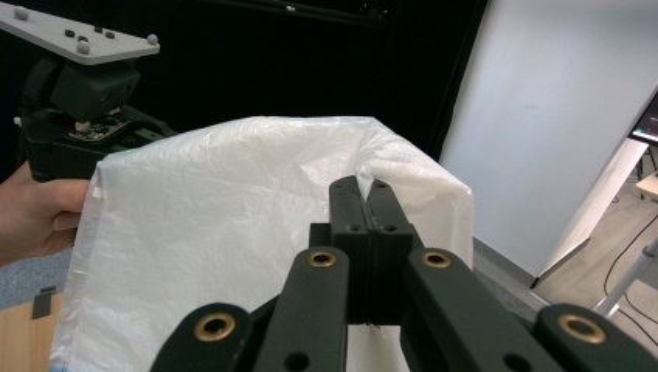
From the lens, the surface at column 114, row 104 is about 21 centimetres away.
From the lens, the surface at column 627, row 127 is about 129 centimetres away.
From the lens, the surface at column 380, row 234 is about 8 centimetres away.
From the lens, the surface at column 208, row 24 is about 106 centimetres away.
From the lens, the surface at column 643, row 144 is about 163 centimetres away.
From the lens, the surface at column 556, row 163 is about 149 centimetres away.
